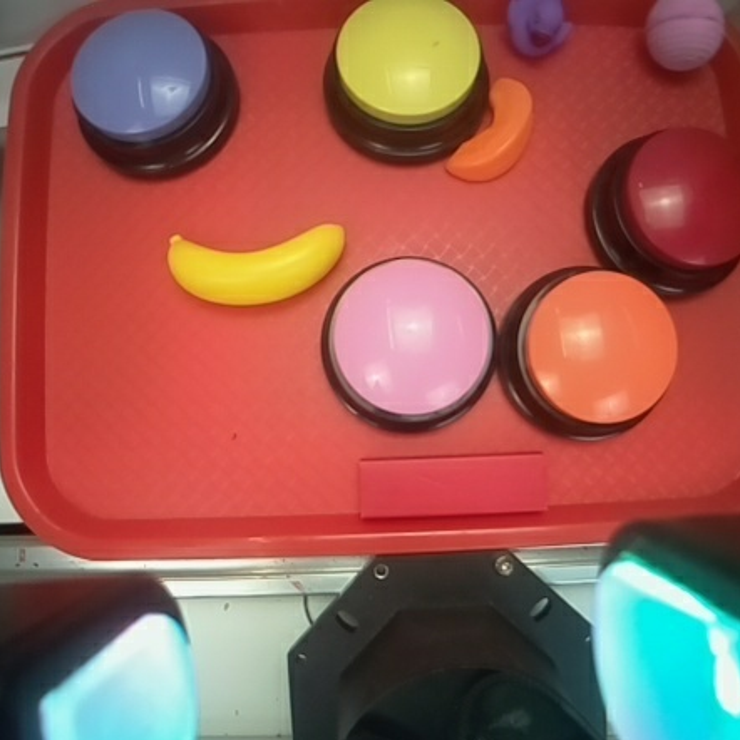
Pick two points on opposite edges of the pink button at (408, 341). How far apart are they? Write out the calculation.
Actual size: about 7.8 cm
Opposite edges: (408, 258), (408, 429)
Size in pixels = 429 - 258 = 171 px
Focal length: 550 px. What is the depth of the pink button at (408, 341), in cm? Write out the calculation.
Depth = focal length * actual size / size in pixels = 550 * 7.8 / 171 = 25.1 cm
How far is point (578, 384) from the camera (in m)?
0.252
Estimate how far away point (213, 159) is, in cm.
28.5
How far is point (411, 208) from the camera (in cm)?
28.5
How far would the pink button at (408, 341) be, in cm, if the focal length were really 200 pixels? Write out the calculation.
Depth = focal length * actual size / size in pixels = 200 * 7.8 / 171 = 9.1 cm
